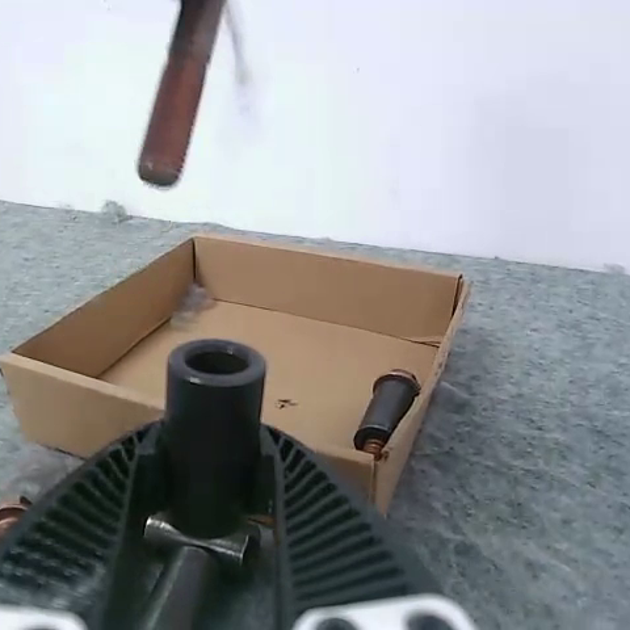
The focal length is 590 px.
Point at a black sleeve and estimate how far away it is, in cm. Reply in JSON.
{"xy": [214, 394], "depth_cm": 10.4}
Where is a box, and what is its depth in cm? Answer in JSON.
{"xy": [68, 394], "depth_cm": 21.3}
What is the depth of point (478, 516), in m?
0.199
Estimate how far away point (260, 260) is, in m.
0.323
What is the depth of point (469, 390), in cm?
26.5
